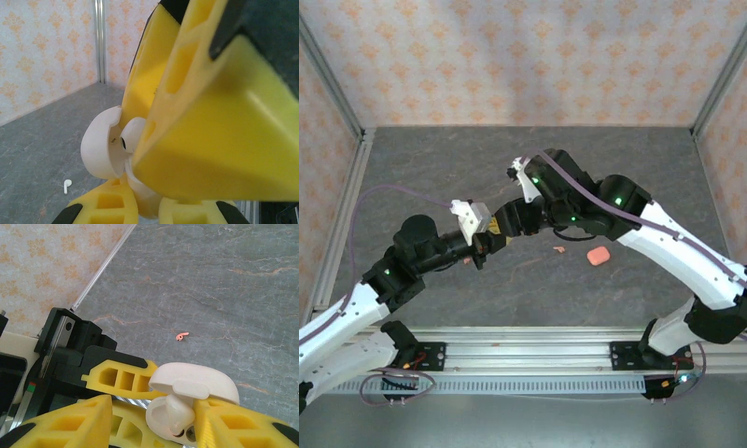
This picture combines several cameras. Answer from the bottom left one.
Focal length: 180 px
From the lens, the surface at (x=289, y=335) is about 356 millimeters away.
Looking through the camera, the salmon-pink earbud at (x=181, y=336) is about 435 millimeters away.
The surface at (x=103, y=426) sits 80 millimeters from the camera.
Seen from the camera, the white earbud at (x=171, y=413) lies at a depth of 90 millimeters.
The white charging case at (x=194, y=385) is at a depth of 86 millimeters.
In this image, the depth of the surface at (x=159, y=376) is roughly 94 millimeters.
The distance between the lens and the surface at (x=195, y=376) is 88 millimeters.
